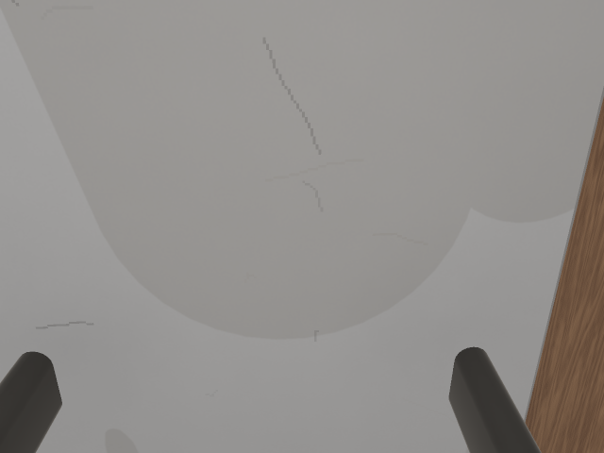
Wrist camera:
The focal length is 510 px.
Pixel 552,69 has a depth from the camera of 5.0 in.
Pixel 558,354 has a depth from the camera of 31.1 in.
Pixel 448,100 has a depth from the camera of 5.1 in.
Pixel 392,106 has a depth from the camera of 5.1 in.
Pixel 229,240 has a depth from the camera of 5.6 in.
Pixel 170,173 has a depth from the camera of 5.3 in.
